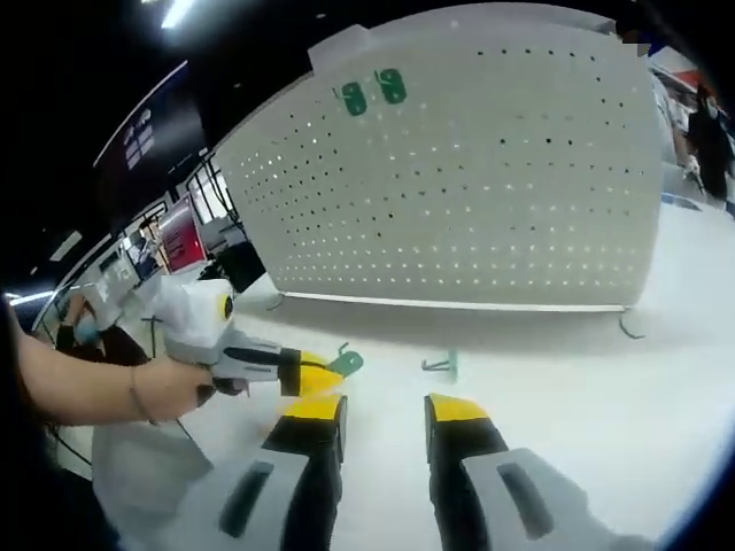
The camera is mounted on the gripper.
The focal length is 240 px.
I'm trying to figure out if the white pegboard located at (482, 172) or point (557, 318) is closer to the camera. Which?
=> white pegboard located at (482, 172)
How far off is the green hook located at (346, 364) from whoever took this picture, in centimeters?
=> 24.4
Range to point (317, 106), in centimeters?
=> 24.8
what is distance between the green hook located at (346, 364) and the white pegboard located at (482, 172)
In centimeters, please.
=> 25.5
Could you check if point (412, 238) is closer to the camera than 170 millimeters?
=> No
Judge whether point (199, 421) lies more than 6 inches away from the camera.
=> Yes
